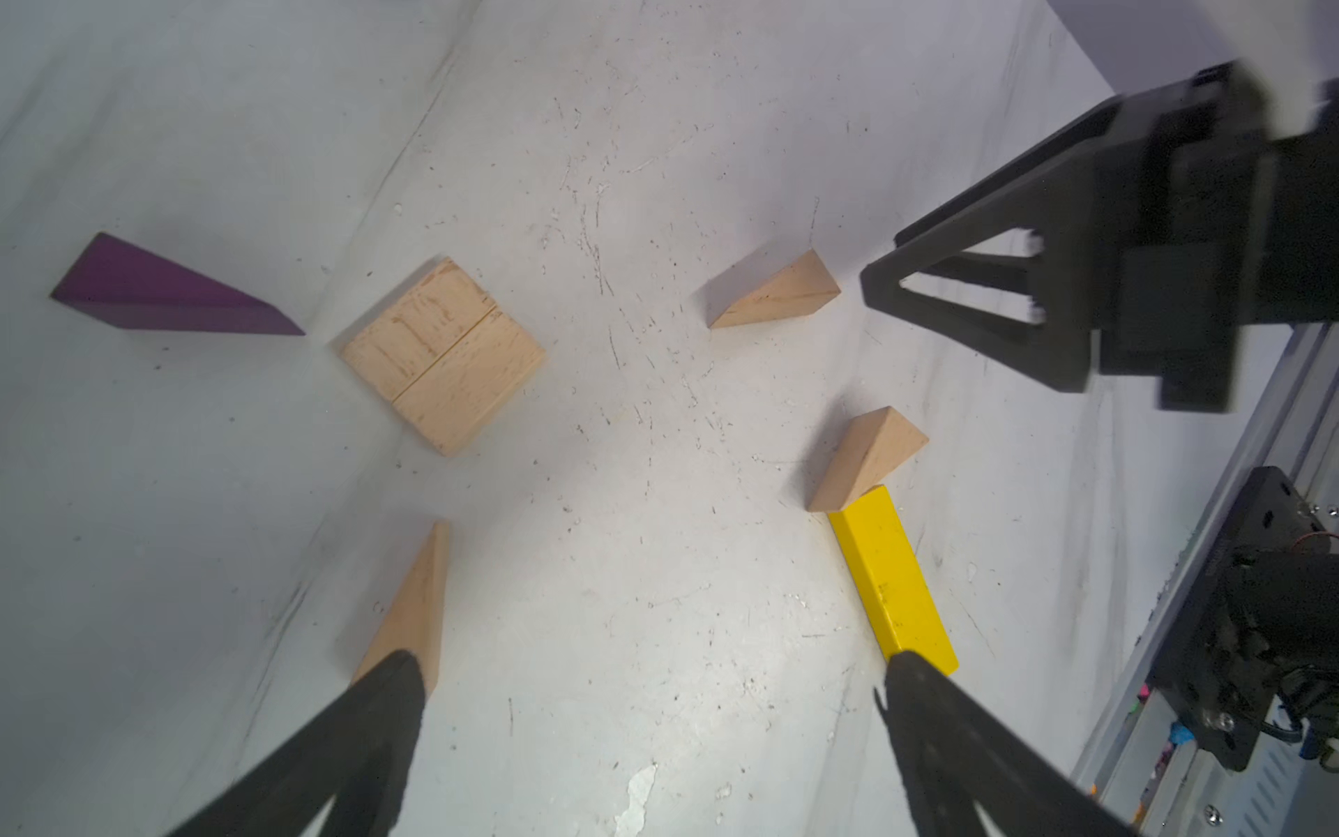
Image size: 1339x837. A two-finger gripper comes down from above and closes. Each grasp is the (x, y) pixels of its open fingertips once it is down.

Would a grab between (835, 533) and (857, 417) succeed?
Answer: No

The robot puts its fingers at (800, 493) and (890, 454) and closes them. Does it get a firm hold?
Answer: No

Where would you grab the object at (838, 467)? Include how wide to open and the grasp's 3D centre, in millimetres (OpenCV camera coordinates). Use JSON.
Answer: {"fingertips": [[826, 435], [879, 495]], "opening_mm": 41, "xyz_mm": [101, 26, 245]}

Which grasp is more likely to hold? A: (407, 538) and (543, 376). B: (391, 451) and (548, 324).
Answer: B

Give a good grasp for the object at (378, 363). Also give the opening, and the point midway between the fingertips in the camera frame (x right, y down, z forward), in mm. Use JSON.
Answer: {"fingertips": [[380, 292], [521, 427]], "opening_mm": 80, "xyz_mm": [-90, -21, 204]}

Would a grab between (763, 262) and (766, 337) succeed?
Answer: Yes

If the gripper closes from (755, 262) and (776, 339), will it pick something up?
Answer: Yes

